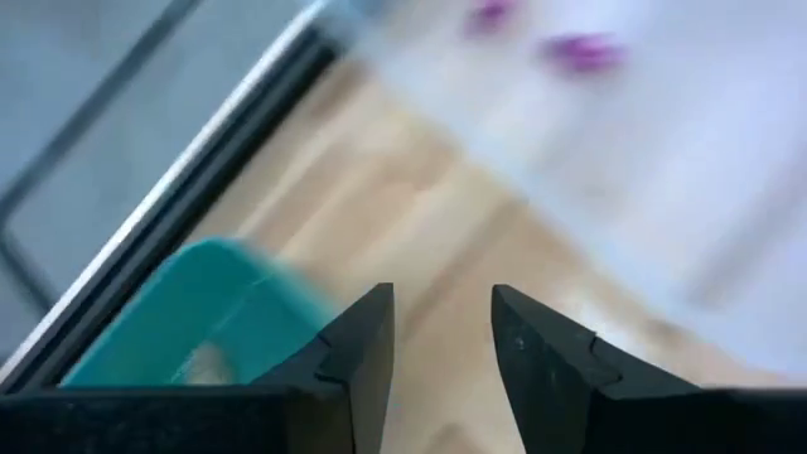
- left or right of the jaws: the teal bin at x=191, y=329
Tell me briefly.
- Left, that's it.
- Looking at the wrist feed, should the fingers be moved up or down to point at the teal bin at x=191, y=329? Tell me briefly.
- It's down.
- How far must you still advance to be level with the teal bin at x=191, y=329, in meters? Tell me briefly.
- 0.093 m from the fingertips.
